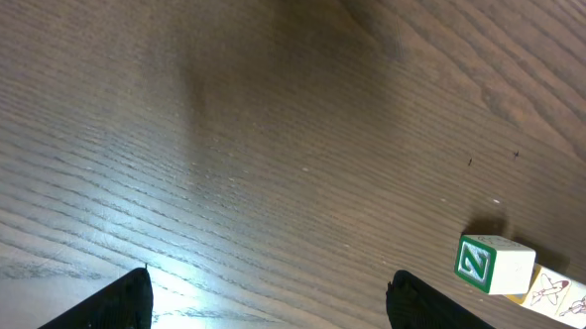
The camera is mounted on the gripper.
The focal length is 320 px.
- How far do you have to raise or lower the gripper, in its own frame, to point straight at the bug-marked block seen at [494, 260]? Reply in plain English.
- It's 2.6 inches down.
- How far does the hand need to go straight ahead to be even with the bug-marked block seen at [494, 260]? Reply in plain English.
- Close to 3.4 inches.
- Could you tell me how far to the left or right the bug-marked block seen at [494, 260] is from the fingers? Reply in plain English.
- Around 5.6 inches right.
